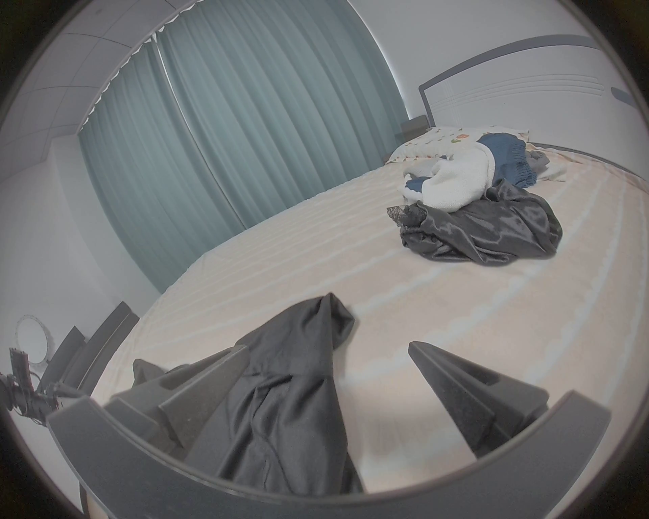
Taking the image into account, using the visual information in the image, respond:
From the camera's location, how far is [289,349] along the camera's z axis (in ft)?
0.518

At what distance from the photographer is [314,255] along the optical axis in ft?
1.233

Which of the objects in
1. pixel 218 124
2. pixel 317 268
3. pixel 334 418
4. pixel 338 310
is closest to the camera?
pixel 334 418

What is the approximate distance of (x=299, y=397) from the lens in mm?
120

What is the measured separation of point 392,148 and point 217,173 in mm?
1535

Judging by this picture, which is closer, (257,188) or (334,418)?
(334,418)

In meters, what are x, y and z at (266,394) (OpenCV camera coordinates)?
(-0.059, 0.137, 0.146)

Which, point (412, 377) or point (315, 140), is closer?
point (412, 377)

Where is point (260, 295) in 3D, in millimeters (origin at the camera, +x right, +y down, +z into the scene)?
(-125, 71, 330)

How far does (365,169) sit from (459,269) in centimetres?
142.0

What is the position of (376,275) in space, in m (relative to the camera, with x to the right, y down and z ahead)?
(0.074, 0.023, 0.242)

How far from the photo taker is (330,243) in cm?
39.2

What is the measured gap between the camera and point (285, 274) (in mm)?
359

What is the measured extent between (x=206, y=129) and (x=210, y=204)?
2.149 ft

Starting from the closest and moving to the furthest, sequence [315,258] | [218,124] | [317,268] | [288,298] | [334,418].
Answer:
1. [334,418]
2. [288,298]
3. [317,268]
4. [315,258]
5. [218,124]

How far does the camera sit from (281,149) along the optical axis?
4.040ft

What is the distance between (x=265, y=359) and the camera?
0.540ft

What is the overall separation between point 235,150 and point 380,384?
1.646m

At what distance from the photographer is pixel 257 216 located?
1.485 meters

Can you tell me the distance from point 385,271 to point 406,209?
0.313 feet

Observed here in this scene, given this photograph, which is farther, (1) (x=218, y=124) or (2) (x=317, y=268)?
(1) (x=218, y=124)

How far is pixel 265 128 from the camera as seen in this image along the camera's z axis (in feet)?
3.739

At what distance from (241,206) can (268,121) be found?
0.738 meters
